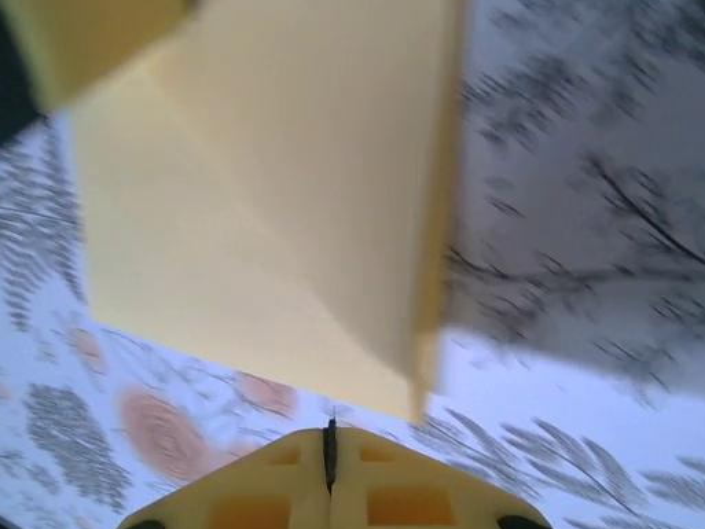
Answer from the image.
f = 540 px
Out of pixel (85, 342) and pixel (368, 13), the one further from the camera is pixel (85, 342).
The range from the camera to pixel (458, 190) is 0.10 m.
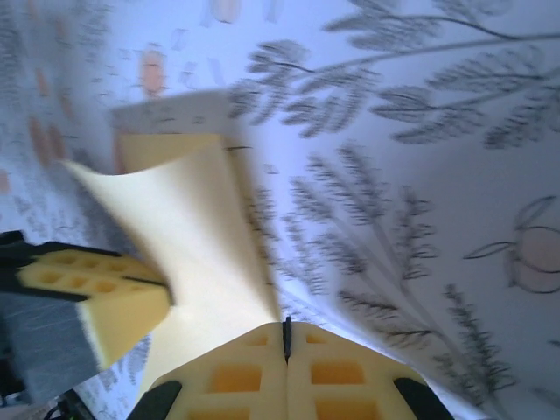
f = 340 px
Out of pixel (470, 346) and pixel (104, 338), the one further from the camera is pixel (104, 338).
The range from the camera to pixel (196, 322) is 0.16 m.
